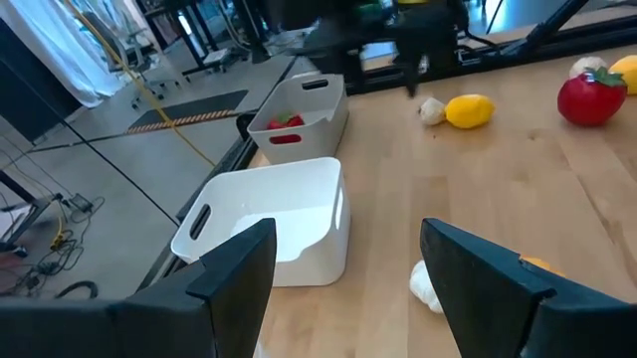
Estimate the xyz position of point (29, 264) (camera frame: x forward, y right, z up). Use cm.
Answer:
(213.7, -195.1, -54.8)

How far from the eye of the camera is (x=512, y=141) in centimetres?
44.2

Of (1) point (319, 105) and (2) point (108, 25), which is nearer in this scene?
(1) point (319, 105)

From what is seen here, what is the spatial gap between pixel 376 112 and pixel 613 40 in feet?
1.321

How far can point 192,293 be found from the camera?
0.060m

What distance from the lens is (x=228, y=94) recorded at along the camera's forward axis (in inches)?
133.87

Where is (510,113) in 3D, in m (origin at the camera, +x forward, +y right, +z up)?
(0.487, 0.288, 0.104)

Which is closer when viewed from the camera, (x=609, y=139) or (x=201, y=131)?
(x=609, y=139)

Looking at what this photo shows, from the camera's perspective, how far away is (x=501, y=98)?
1.715 ft

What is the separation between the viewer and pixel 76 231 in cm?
229.7

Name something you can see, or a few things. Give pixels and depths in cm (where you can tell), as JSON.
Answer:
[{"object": "white tray", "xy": [269, 214]}, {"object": "grey-white tray", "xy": [299, 114], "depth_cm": 68.2}]

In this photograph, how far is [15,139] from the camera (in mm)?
3549

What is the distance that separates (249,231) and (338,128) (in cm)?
48.5

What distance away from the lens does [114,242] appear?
204.7 centimetres

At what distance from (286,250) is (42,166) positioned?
419.5 cm

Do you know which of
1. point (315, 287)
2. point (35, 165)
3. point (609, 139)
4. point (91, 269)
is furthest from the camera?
point (35, 165)

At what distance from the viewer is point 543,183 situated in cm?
37.3

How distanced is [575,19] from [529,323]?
783 mm
